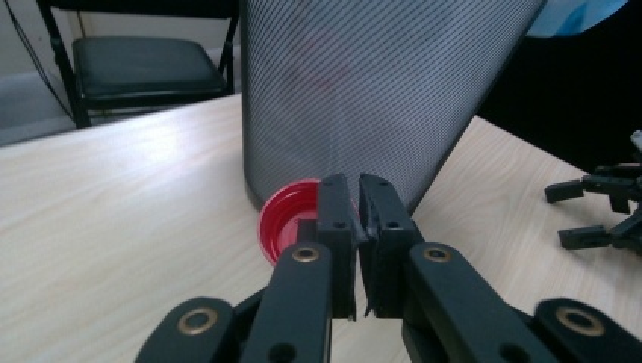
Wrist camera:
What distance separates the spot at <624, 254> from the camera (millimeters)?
376 mm

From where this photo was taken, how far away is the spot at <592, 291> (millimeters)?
324 mm

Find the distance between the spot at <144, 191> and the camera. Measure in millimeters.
304 mm

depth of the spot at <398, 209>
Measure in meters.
0.086 m

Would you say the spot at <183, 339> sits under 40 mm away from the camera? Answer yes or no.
no

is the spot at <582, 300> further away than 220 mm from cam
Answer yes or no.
yes

